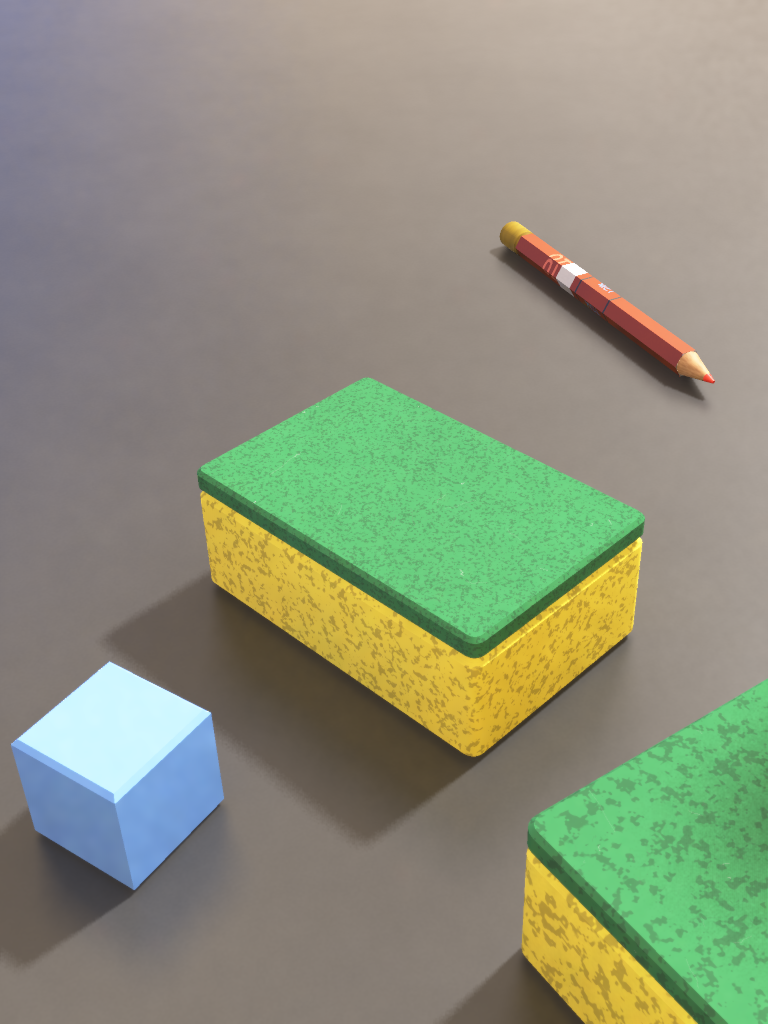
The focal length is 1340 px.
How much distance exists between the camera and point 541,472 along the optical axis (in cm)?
31.9

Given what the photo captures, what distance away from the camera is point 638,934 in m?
0.214

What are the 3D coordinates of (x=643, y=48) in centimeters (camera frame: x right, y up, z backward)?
(13.1, 23.3, -67.2)

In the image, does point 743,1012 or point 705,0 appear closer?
point 743,1012

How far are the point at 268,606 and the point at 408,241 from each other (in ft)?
0.719

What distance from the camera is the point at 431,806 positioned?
285 mm

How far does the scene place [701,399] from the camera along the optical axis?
410 mm

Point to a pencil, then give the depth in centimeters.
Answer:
(605, 303), 44.5 centimeters

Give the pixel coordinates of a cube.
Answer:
[120, 773]

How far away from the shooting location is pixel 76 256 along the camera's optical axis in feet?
1.647

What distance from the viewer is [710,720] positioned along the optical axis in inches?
9.88

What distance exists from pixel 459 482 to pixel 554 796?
77 millimetres

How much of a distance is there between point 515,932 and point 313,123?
0.434m

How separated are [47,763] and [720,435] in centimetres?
22.4

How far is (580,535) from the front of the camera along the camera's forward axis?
29.9cm

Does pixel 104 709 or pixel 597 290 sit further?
pixel 597 290

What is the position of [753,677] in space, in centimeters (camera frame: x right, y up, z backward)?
(8.7, -3.9, -31.3)

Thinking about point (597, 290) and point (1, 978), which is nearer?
point (1, 978)

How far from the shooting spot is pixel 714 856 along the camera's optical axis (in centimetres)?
22.6
